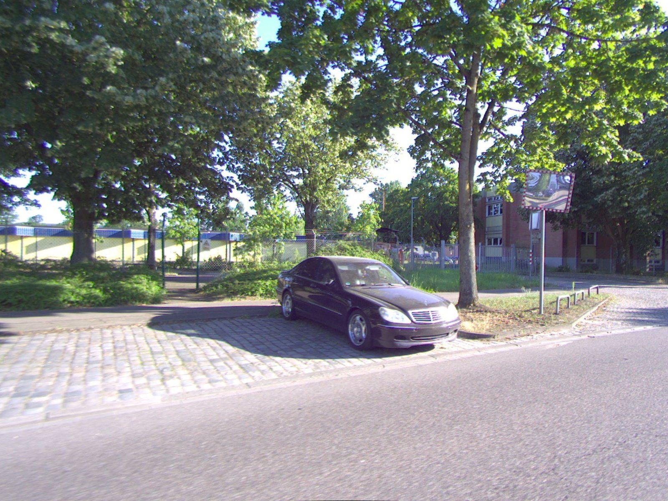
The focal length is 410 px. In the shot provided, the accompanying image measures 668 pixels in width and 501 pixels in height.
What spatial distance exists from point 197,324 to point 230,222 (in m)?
6.24

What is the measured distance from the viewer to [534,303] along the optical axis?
37.5 feet

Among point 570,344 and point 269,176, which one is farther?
point 269,176

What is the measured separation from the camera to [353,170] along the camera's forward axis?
18.7 m

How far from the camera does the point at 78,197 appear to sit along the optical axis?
13.5 metres

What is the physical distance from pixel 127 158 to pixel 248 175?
22.3ft

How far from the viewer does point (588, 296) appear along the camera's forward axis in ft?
44.1

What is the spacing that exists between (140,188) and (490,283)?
13.8 m

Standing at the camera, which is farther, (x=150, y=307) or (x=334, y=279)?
(x=150, y=307)

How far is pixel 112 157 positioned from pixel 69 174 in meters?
2.06

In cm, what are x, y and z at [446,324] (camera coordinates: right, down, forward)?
(182, 115, 659)

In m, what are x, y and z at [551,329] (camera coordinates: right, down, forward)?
(4.67, 1.63, 8.62)

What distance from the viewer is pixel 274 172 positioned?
19695mm

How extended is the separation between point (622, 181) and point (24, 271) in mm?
30591

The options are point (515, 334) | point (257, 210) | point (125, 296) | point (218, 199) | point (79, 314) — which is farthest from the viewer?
point (257, 210)

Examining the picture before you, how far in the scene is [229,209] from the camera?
53.5 feet

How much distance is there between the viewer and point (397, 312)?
659cm

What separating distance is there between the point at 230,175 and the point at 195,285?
628cm

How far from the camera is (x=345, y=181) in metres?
19.6

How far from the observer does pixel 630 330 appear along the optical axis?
27.7ft

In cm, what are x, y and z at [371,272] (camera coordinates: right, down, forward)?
(74, 42, 802)

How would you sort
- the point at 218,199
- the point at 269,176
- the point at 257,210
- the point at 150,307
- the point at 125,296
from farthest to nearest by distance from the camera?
the point at 257,210 → the point at 269,176 → the point at 218,199 → the point at 125,296 → the point at 150,307

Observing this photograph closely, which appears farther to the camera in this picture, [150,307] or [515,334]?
[150,307]
